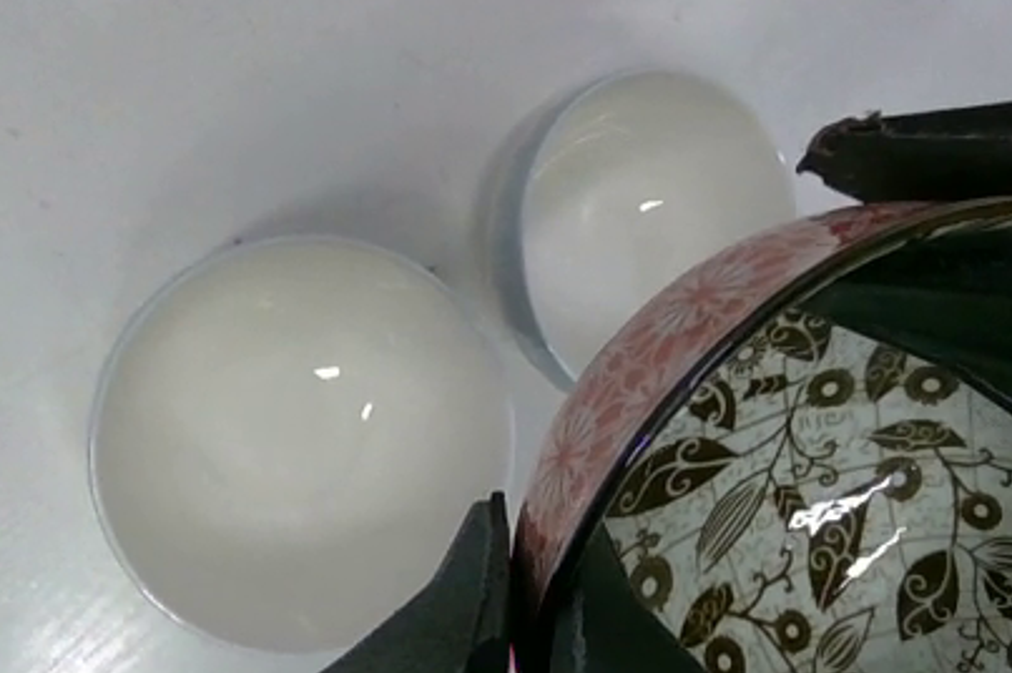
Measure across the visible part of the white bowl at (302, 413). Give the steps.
Real size ≈ 11.3 cm
Edge pixels: (143, 586), (443, 286)
Size in pixels = √((443 - 143)² + (586 - 286)²) = 424 px
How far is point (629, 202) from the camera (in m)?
0.368
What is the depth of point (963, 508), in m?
0.177
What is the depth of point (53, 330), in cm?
28.8
